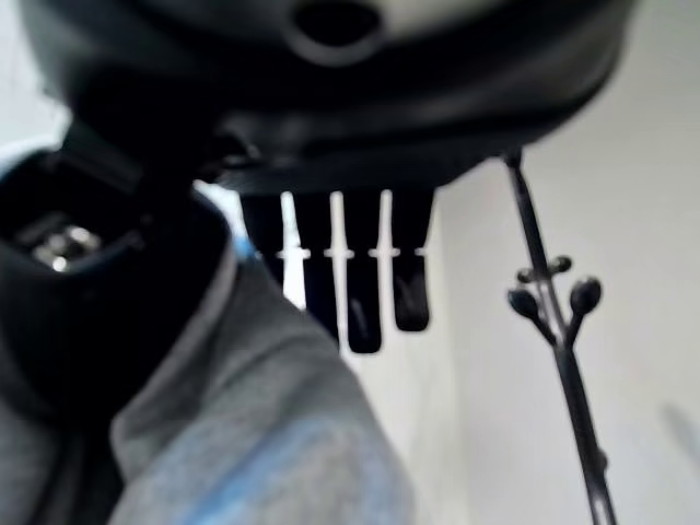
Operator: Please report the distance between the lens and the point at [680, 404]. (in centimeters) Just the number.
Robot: 60.3
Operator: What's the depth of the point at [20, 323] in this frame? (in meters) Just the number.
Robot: 0.069
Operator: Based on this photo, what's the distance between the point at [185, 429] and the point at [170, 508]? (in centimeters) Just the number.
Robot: 1.5
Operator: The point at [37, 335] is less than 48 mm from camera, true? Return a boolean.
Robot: false
